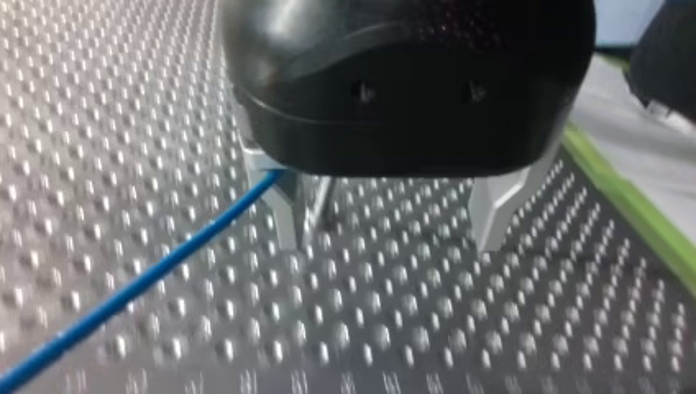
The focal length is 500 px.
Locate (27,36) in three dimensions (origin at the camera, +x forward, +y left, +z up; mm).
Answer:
(349, 229, 123)

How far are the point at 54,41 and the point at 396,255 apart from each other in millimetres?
287

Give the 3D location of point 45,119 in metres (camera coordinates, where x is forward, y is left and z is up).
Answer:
(0.284, 0.175, 0.053)

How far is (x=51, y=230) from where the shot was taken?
22.3 cm

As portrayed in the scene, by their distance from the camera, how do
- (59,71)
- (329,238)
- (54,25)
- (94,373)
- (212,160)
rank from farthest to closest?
(54,25) > (59,71) > (212,160) > (329,238) > (94,373)

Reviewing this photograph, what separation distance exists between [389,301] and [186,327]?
3.81 inches

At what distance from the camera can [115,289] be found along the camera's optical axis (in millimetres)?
208

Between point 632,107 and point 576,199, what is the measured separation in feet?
1.21

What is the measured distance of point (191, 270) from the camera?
0.23 meters

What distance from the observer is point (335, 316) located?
231 mm

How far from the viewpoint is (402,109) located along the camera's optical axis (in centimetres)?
8.1

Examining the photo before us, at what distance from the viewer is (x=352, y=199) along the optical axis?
0.31 metres

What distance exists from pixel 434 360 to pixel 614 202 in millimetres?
262

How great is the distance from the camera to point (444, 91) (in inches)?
3.09

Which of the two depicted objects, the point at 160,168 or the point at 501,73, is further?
the point at 160,168

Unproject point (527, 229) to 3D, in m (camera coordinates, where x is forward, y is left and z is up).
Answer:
(0.337, -0.117, -0.011)

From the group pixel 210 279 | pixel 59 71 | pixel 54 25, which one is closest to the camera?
pixel 210 279

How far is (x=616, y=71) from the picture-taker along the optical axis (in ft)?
2.68

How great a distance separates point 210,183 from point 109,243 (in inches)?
2.77

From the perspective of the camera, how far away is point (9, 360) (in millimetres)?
174

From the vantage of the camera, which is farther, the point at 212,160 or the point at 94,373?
the point at 212,160

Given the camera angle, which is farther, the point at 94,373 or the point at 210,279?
the point at 210,279

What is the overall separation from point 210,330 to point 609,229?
299mm
